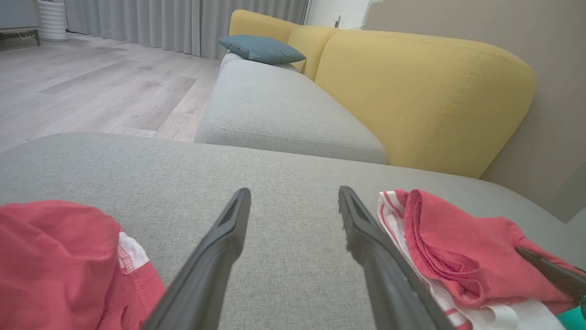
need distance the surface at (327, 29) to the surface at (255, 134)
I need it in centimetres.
139.8 cm.

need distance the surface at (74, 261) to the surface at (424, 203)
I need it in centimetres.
28.4 cm.

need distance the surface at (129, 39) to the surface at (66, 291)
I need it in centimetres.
398.7 cm.

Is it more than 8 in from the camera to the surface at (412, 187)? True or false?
True.

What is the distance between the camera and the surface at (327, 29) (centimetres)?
155.5 cm.

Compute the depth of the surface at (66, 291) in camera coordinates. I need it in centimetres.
11.2 cm.

